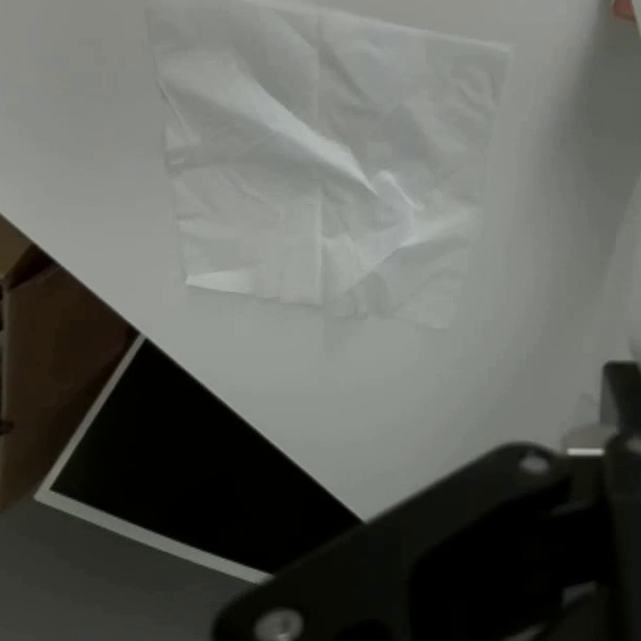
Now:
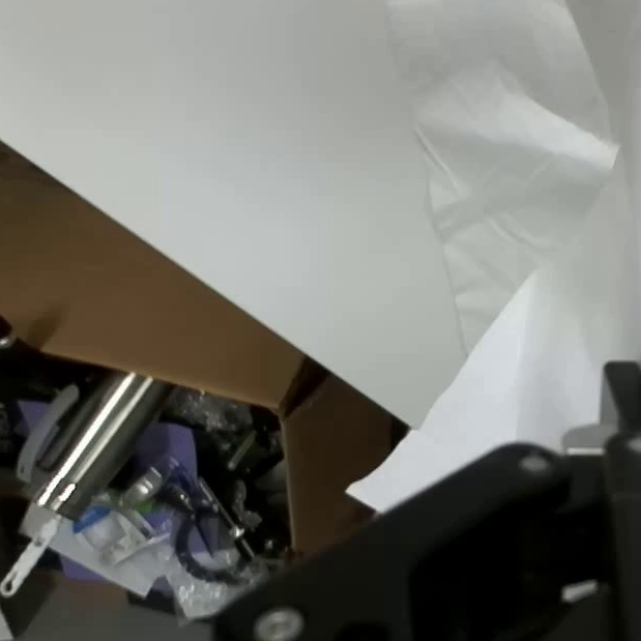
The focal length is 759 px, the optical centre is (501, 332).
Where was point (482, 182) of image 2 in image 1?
[211, 137]
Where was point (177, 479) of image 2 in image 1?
out of view
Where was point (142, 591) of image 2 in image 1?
out of view
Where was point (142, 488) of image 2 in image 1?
out of view
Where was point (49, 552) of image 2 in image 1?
out of view
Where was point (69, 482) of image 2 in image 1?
out of view
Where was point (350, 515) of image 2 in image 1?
[71, 394]
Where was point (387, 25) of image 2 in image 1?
out of view
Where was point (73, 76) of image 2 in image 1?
out of view
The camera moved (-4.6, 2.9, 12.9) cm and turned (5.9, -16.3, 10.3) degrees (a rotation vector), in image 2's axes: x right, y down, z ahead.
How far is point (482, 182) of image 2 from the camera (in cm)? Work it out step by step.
Same point in image 1: (211, 137)
Lens distortion: small
With the camera's turn undone = (211, 137) rotated by (-5.9, 16.3, -10.3) degrees = (421, 260)
Disparity in y = 260 - 182 = 78 px
Pixels from centre = 260 - 332 = -72 px
Depth = (focal length * move down - pixels from centre * move ahead) / disparity = (759 * 2.9 - (-72) * 12.9) / 78 = (2201.1 - (-928.8)) / 78 = 3129.9 / 78 = 40.1 cm
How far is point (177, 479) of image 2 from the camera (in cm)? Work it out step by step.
Same point in image 1: out of view, so can't triangulate
Estimated depth: about 102.9 cm
